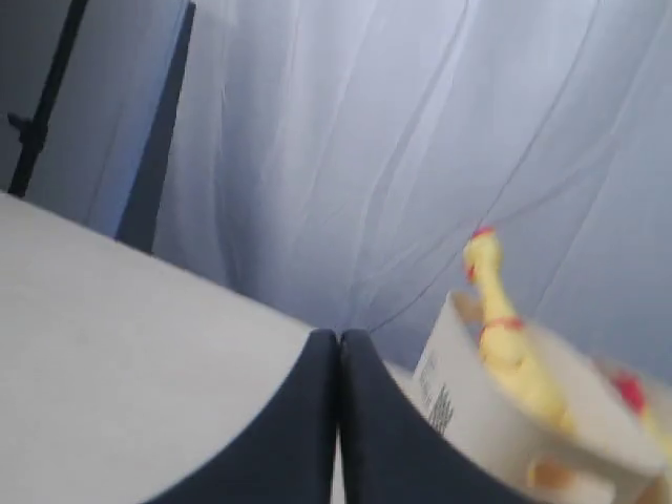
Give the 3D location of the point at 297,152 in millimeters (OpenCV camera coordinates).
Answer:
(-61, -123, 840)

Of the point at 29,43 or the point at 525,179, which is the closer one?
the point at 525,179

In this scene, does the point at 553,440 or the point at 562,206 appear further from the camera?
the point at 562,206

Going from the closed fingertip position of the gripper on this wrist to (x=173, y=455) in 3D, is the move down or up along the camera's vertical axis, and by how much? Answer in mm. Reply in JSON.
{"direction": "down", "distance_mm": 149}

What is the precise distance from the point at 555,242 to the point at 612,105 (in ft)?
0.700

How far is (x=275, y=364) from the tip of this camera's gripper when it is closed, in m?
0.501

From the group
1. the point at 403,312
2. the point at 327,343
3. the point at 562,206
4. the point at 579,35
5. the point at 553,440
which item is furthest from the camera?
the point at 403,312

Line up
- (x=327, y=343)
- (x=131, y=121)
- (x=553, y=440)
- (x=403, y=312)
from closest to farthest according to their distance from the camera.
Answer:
(x=327, y=343), (x=553, y=440), (x=403, y=312), (x=131, y=121)

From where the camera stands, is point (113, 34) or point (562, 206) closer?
point (562, 206)

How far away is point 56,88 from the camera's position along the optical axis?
29.22 inches

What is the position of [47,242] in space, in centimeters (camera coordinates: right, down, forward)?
(-35.2, 1.7, 63.9)

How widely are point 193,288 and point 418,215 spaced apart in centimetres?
36.0

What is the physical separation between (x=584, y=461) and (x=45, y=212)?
697 mm

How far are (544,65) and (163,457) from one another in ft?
2.226

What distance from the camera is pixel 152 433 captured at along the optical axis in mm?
428

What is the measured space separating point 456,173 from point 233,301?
0.383 metres

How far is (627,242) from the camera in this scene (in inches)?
31.48

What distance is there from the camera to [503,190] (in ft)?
2.601

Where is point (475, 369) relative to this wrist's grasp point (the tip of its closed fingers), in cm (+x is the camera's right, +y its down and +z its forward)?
(12.5, 9.5, 34.9)

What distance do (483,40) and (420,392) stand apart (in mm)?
489

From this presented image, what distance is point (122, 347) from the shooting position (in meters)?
0.511

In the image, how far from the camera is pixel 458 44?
741 mm

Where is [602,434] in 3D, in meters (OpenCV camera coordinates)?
(0.270, 0.208, 0.528)

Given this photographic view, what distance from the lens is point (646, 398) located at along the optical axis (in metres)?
0.684

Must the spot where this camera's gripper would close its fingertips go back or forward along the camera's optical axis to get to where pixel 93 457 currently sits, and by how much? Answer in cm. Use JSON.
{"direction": "forward", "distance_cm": 26.3}

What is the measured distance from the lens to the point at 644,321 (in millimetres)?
825

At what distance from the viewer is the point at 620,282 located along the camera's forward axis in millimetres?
816
